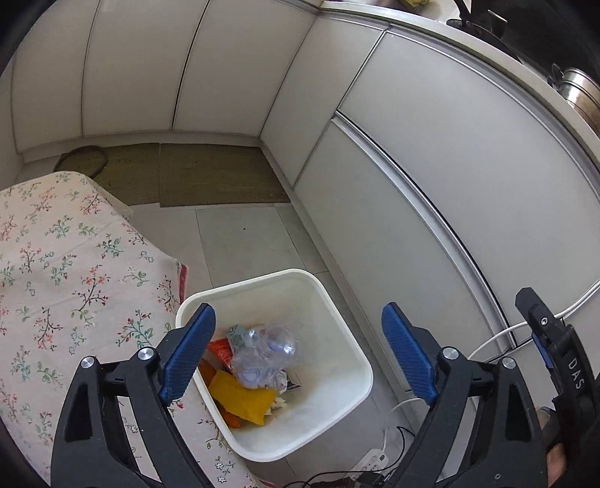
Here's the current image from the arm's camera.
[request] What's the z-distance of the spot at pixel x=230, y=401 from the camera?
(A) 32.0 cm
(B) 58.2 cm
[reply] (A) 32.0 cm
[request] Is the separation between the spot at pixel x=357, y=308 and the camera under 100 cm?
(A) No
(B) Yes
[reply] (B) Yes
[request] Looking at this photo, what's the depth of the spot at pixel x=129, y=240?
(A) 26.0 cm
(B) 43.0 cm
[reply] (A) 26.0 cm
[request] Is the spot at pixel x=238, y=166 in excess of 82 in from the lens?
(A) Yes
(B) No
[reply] (B) No
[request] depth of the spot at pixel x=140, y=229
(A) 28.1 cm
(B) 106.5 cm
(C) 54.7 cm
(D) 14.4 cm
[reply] (C) 54.7 cm
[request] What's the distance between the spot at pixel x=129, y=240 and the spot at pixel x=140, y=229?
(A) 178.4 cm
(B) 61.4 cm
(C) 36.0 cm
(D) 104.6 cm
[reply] (C) 36.0 cm
